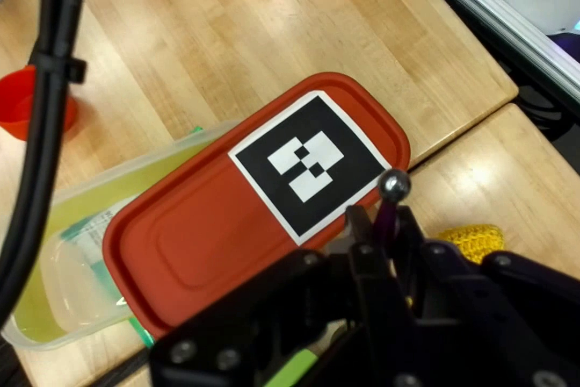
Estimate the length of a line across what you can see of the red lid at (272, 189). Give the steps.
Actual size ≈ 23.5 cm
Edge pixels: (122, 294), (386, 111)
Size in the image = √((386 - 122)² + (294 - 111)²) = 321 px
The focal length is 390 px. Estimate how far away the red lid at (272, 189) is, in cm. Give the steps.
Distance from the camera = focal length · actual size / size in the image = 390 · 23.5 / 321 = 28.6 cm
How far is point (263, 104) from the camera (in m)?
0.449
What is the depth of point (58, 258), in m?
0.360
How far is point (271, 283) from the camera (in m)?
0.107
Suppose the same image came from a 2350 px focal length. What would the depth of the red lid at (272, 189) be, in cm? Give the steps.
Distance from the camera = focal length · actual size / size in the image = 2350 · 23.5 / 321 = 172.0 cm
